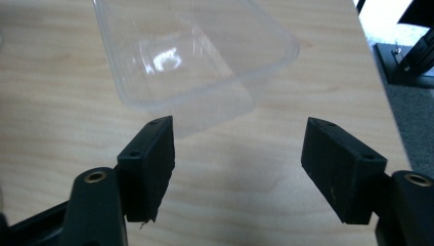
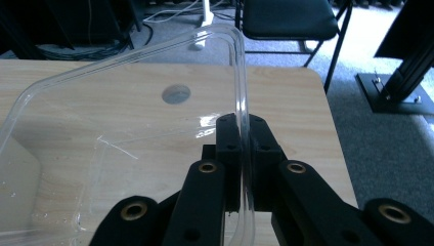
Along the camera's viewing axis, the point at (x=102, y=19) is 1429 mm out.
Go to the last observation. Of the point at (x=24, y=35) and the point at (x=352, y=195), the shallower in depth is the point at (x=352, y=195).
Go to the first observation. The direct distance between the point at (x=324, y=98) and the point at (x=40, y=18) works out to 351 mm.
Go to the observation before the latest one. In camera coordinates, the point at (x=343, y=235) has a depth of 136 mm.
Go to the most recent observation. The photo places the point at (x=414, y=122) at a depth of 1078 mm.
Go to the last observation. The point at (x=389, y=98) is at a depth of 1149 mm.
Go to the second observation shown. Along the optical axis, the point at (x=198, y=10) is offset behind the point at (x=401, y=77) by 855 mm.
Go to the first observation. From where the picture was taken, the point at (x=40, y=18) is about 282 mm away.
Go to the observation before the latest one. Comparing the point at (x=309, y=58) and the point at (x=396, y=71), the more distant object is the point at (x=396, y=71).
